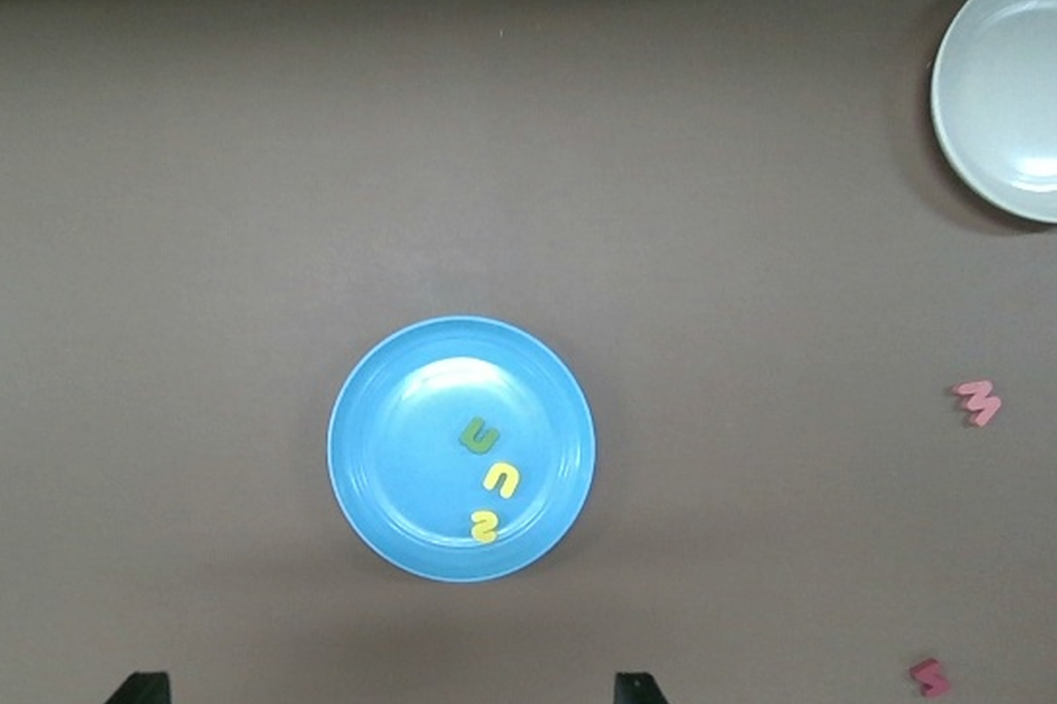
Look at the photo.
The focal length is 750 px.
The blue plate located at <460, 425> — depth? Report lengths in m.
0.576 m.

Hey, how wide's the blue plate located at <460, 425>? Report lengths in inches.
7.8 in.

